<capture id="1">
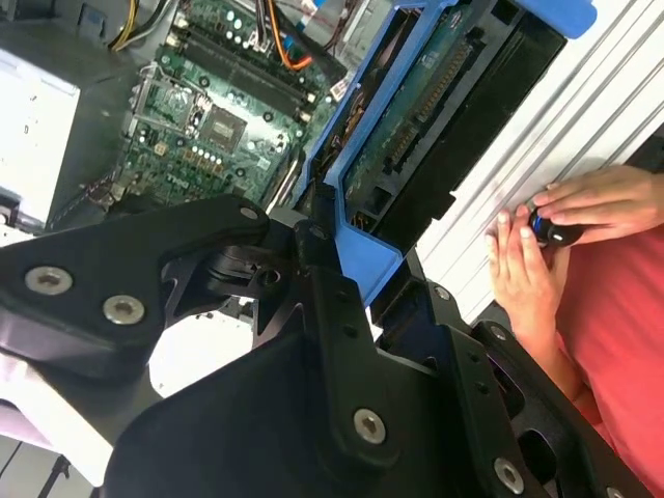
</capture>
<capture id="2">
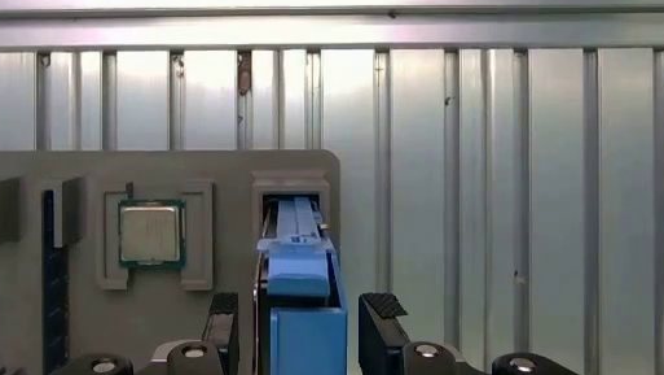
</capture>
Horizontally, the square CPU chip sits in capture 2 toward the left.
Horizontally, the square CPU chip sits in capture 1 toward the left.
